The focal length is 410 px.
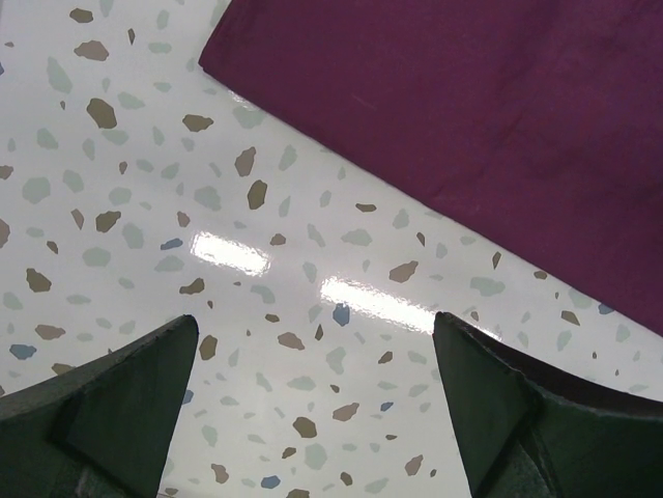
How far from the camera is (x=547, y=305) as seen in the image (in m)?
0.298

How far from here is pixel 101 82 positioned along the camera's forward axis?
0.257m

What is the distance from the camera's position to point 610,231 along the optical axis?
28.5 cm

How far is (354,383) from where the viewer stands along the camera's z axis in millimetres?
307

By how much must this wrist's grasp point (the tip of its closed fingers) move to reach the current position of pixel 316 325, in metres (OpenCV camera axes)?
(-0.008, 0.029, 0.148)

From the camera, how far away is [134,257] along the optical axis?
28.2 cm

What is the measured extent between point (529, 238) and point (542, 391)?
0.231 metres

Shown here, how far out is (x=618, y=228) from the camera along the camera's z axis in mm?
284

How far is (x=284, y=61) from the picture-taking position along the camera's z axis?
0.255 meters

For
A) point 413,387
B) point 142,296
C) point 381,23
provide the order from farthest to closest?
point 413,387
point 142,296
point 381,23

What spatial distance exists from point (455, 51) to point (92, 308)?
0.305 meters

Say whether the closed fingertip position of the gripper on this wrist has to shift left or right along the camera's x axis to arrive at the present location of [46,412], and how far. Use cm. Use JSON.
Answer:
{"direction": "left", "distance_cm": 4.3}

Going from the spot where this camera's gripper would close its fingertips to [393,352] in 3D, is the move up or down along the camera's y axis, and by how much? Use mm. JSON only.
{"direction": "down", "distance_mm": 50}

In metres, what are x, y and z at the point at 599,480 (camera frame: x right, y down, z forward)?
(0.039, 0.034, 0.060)

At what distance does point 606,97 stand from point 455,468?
0.296 meters

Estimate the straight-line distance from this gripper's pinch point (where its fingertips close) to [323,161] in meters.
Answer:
0.150

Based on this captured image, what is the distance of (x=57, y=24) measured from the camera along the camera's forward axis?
0.819ft

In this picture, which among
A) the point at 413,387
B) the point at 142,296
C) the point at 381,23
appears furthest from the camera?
the point at 413,387

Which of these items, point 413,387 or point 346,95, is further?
point 413,387

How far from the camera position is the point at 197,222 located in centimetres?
27.8

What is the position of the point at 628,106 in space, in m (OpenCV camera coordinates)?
(0.192, -0.097, 0.264)

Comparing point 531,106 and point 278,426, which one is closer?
point 531,106

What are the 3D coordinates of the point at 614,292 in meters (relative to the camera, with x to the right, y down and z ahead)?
(0.204, 0.029, 0.294)

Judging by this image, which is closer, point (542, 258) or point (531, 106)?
point (531, 106)

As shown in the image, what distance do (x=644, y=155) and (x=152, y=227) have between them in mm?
342

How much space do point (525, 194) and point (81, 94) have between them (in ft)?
0.992

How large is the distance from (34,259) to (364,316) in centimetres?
23.6
